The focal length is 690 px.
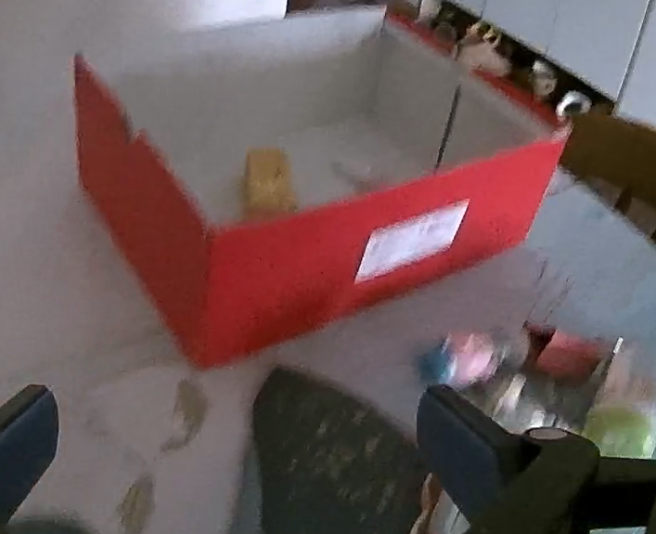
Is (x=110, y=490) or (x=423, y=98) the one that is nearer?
(x=110, y=490)

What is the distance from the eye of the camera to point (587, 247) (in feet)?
1.799

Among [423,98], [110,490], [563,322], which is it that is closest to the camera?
[110,490]

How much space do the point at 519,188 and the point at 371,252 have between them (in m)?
0.129

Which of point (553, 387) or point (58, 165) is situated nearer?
point (553, 387)

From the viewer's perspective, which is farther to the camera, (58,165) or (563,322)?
(58,165)

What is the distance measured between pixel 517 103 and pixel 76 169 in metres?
0.346

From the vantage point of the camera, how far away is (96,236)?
471 millimetres

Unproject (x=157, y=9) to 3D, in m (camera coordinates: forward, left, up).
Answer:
(1.296, 0.335, 0.516)

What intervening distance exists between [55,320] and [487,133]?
34.6 centimetres

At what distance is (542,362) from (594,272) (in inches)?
5.88

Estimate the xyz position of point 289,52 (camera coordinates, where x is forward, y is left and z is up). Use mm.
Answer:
(547, 30, 174)

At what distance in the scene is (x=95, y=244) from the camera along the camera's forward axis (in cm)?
46.4

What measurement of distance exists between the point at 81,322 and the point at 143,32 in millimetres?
1058

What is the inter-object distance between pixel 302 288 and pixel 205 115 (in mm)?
212

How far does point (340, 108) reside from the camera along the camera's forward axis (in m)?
0.618

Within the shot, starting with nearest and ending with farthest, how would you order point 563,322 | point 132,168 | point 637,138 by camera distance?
point 132,168 < point 563,322 < point 637,138

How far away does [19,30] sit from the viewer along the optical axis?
3.762ft

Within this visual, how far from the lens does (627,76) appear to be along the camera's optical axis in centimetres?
209.8

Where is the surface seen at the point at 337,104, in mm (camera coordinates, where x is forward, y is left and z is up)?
(613, -10, 145)

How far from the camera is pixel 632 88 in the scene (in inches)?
82.55

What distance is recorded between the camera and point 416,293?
47.7 centimetres

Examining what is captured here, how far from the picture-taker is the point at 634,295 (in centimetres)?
51.3
